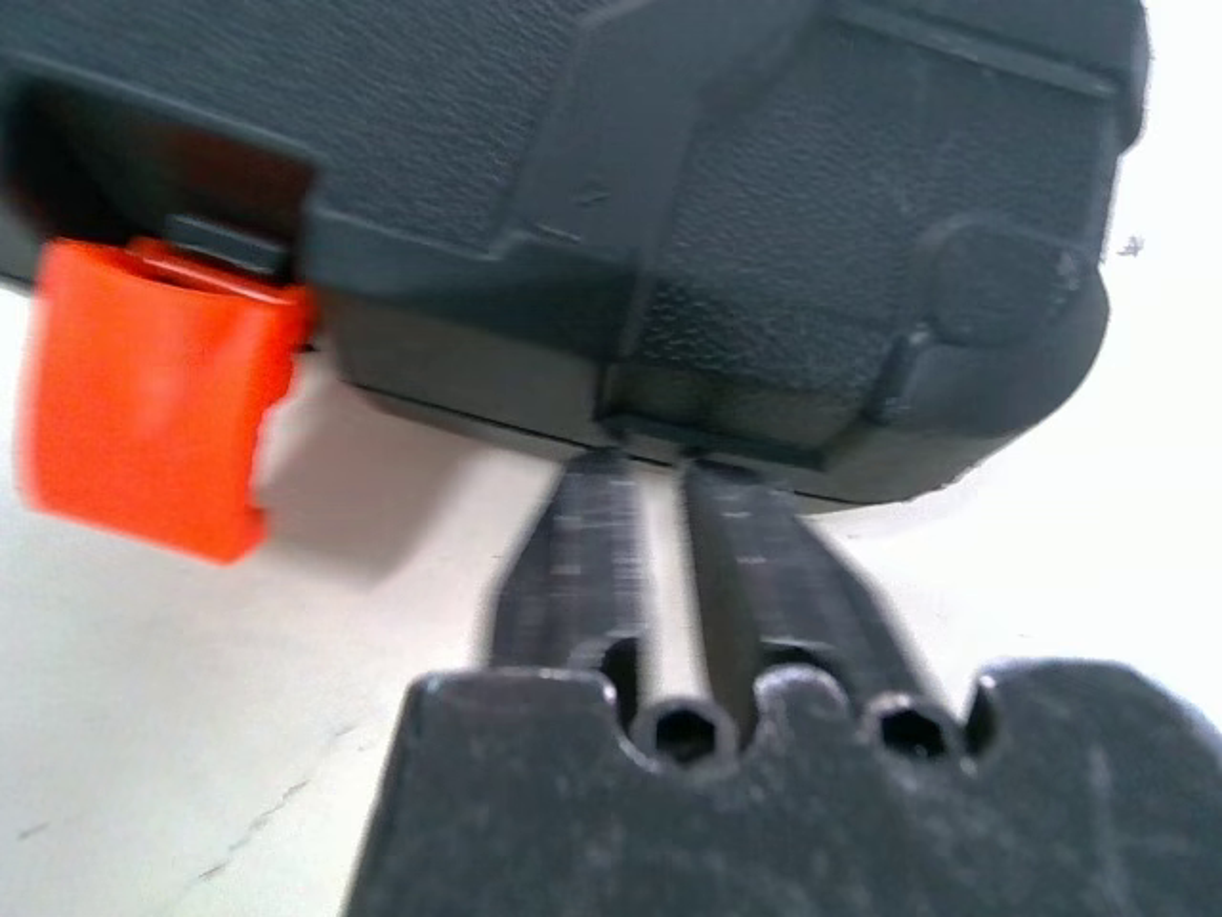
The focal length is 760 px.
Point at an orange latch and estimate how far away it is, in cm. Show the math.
Position in the image: (163, 352)
Edge pixels: (122, 530), (185, 257)
Size in pixels = √((185 - 122)² + (530 - 257)²) = 280 px
Real size ≈ 3.5 cm
Depth = focal length × real size / size in pixels = 760 × 3.5 / 280 = 9.5 cm
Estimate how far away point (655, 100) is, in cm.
8.2
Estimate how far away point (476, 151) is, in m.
0.080
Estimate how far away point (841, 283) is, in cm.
8.6
